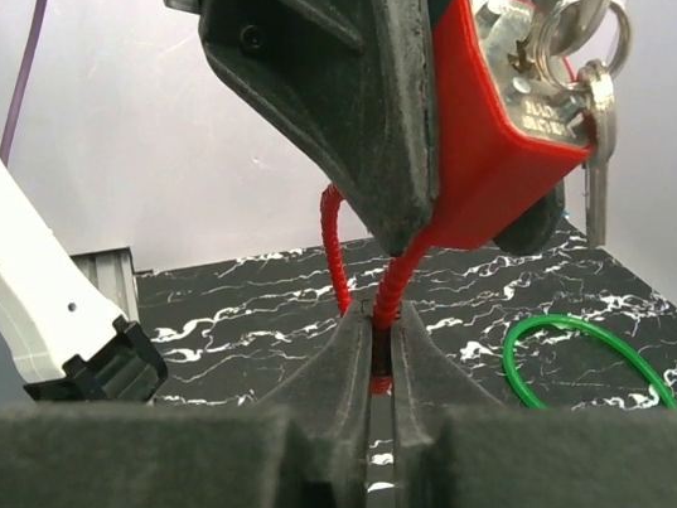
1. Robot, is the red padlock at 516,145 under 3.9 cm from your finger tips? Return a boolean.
False
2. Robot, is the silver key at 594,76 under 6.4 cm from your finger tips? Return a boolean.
False
